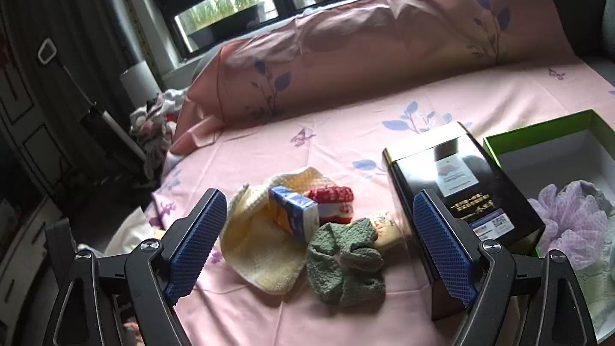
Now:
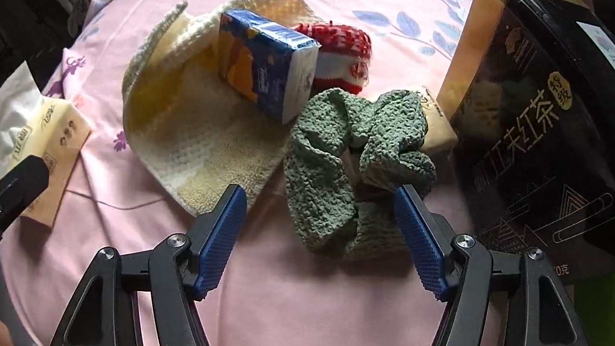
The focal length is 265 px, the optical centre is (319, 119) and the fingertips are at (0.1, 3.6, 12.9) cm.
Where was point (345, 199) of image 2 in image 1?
[336, 275]
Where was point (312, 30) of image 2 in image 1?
[316, 192]
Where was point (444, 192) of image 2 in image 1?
[401, 267]
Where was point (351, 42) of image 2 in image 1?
[338, 195]
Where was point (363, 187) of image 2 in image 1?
[346, 269]
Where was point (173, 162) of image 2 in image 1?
[251, 267]
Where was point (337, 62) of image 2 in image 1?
[332, 207]
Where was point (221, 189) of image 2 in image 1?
[277, 277]
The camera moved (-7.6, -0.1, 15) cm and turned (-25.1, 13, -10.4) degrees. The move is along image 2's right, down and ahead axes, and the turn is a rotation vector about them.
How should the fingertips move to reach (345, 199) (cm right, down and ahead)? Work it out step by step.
Same point in image 1: (336, 275)
Lens distortion: large, but it mostly cancels out here
Without the rotation = (336, 275) rotated by (25.1, -13, 10.4) degrees = (261, 141)
Shift in x = 261 - 345 = -84 px
Pixels from centre = 261 - 319 = -58 px
Depth = (focal length * move right - pixels from centre * move ahead) / shift = (265 * (-7.6) - (-58) * 15) / (-84) = (-2014 - (-870)) / (-84) = -1144 / (-84) = 13.6 cm
Right of the camera ~ 1.4 cm
Down from the camera ~ 4.3 cm
Offset = (right, down, depth) - fingertips = (1.4, 4.3, 13.6) - (0.1, 3.6, 12.9) = (1.3, 0.7, 0.7) cm
Between the fingers? yes
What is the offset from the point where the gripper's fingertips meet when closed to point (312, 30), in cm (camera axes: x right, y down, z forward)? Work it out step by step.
Same point in image 1: (316, 192)
Lens distortion: small
Without the rotation = (316, 192) rotated by (25.1, -13, 10.4) degrees = (252, 67)
Shift in x = 252 - 312 = -60 px
Pixels from centre = 252 - 319 = -67 px
Depth = (focal length * move right - pixels from centre * move ahead) / shift = (265 * (-7.6) - (-67) * 15) / (-60) = (-2014 - (-1005)) / (-60) = -1009 / (-60) = 16.8 cm
Right of the camera ~ -0.5 cm
Down from the camera ~ -5.9 cm
Offset = (right, down, depth) - fingertips = (-0.5, -5.9, 16.8) - (0.1, 3.6, 12.9) = (-0.6, -9.5, 3.9) cm
Between the fingers? no
